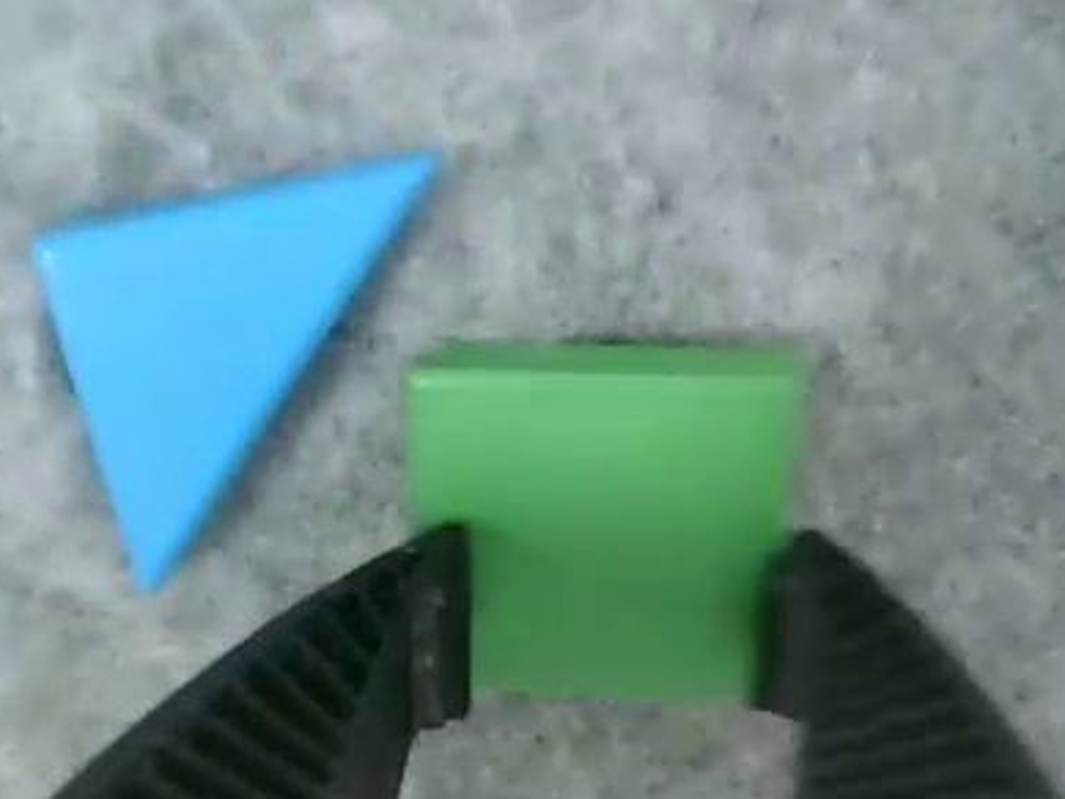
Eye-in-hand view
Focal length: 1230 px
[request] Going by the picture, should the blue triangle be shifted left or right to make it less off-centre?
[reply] Right.
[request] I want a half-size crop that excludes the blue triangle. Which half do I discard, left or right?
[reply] Left.
